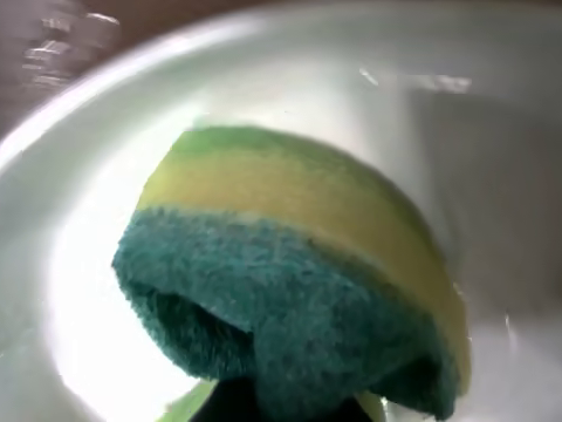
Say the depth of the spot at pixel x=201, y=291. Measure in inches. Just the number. 2.8
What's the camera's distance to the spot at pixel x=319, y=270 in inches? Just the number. 2.7
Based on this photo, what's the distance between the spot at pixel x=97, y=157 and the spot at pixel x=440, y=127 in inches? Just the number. 2.6
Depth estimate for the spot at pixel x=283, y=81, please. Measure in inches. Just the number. 2.7
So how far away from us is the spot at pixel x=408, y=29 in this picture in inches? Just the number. 2.4
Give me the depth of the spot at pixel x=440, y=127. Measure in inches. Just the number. 2.8
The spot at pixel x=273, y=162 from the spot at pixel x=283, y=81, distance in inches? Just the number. 0.6
